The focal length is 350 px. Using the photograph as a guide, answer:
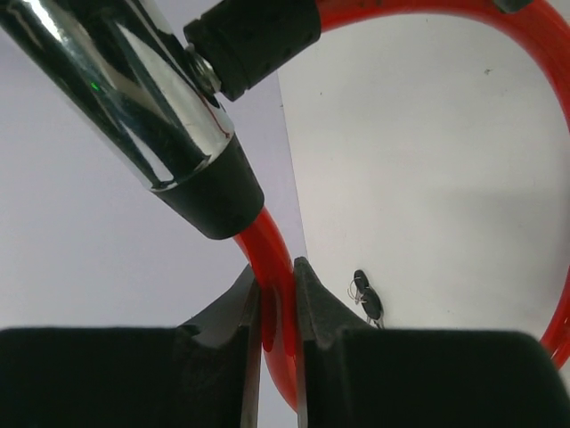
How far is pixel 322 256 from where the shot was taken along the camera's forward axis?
535 millimetres

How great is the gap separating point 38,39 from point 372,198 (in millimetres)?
313

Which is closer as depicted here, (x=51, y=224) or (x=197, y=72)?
(x=197, y=72)

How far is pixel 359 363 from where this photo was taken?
34mm

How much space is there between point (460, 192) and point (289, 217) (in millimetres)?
383

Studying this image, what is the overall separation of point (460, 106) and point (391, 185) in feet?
0.340

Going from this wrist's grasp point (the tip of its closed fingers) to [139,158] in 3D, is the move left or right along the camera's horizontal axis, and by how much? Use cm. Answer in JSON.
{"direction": "left", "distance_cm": 2.8}

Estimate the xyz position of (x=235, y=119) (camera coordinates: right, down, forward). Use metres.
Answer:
(-0.083, -0.157, 0.547)

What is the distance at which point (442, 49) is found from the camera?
21.7cm

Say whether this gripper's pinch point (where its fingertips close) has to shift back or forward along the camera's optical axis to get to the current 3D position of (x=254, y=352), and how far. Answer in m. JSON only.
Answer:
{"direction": "back", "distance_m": 0.062}

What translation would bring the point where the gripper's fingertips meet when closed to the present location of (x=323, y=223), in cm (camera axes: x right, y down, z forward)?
(5.5, -1.2, 34.8)

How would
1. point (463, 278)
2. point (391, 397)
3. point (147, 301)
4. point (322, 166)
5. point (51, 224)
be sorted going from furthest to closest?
point (147, 301)
point (51, 224)
point (322, 166)
point (463, 278)
point (391, 397)

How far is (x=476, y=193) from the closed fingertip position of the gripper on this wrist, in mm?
145

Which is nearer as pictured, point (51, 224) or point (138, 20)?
point (138, 20)

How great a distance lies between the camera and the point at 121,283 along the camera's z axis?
534 millimetres

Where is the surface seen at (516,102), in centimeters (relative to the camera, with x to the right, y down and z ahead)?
(11.9, -6.1, 17.8)

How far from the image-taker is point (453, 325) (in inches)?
10.54

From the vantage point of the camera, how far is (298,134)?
0.513 metres

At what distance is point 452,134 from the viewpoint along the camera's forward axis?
0.225 meters

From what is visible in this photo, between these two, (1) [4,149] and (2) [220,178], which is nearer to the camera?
(2) [220,178]

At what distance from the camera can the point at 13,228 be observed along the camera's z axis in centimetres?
48.1

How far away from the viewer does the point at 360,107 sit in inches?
12.94

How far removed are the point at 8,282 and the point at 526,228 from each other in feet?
2.022

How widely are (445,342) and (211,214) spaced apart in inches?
2.48

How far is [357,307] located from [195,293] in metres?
0.272

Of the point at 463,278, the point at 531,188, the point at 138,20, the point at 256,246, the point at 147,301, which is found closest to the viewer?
the point at 138,20

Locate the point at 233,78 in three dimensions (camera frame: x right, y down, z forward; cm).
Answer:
(-1.2, -3.1, 7.5)
